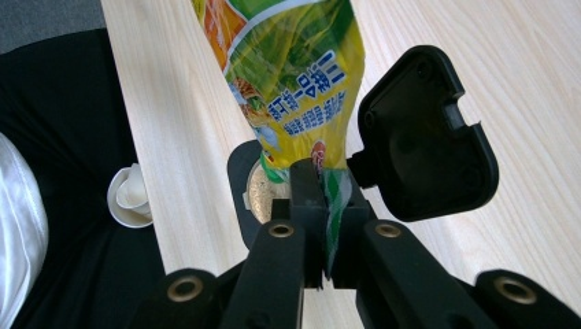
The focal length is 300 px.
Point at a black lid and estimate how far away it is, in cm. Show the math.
Position in the image: (426, 159)
Opposite edges: (382, 77), (446, 213)
Size in the image = √((446 - 382)² + (213 - 77)²) = 150 px
Actual size ≈ 7.3 cm
Depth = focal length · actual size / size in the image = 300 · 7.3 / 150 = 14.6 cm
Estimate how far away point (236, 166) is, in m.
0.18
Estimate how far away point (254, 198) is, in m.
0.18
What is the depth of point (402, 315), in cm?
5.2
